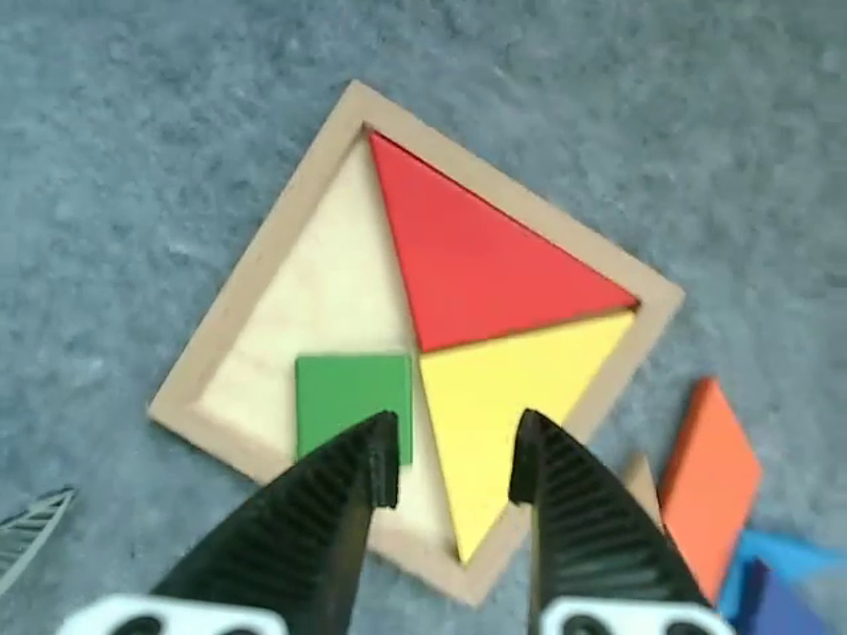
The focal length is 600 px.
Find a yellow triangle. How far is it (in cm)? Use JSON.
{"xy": [510, 384], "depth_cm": 18.7}
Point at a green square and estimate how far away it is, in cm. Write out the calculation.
Position in the image: (347, 398)
Edges: (295, 408), (412, 408)
Size in the image = 412 − 295 = 117 px
Physical size ≈ 3.6 cm
Depth = focal length × physical size / size in the image = 600 × 3.6 / 117 = 18.5 cm
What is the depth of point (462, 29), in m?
0.19
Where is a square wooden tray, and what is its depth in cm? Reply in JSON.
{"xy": [311, 298], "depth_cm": 19.1}
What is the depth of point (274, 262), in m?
0.19
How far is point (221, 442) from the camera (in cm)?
18.7
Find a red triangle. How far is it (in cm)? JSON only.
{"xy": [483, 265], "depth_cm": 18.4}
